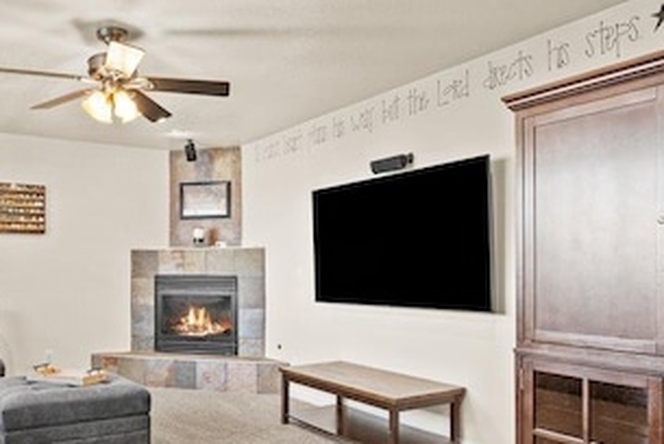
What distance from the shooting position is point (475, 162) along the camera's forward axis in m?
3.91

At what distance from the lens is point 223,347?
5897 millimetres

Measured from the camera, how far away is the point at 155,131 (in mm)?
5515

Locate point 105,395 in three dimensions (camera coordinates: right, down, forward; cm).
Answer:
(-132, 101, 317)

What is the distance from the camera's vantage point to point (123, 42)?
3.24 m

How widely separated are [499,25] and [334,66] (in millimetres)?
1023

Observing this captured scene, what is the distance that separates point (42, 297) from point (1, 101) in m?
2.10

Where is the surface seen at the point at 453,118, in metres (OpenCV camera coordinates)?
(0.75, -0.67, 4.20)

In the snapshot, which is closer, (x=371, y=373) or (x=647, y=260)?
(x=647, y=260)

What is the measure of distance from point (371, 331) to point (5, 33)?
327 centimetres

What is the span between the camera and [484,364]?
12.8ft

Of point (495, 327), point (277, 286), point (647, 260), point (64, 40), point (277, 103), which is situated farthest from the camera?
point (277, 286)

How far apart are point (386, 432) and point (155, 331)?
2.91 meters

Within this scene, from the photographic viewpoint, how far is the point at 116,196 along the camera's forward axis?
6.04 meters

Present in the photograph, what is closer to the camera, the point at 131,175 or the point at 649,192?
the point at 649,192

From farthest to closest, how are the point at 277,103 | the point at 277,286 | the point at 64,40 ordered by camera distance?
1. the point at 277,286
2. the point at 277,103
3. the point at 64,40

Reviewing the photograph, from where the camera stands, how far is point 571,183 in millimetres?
2884

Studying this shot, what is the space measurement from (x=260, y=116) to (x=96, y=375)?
8.89ft

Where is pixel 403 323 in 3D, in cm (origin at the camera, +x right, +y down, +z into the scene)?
(48, 75, 444)

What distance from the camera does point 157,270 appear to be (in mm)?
6082

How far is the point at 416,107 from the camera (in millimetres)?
4459

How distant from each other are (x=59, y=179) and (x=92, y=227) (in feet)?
1.94

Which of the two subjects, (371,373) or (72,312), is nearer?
(371,373)
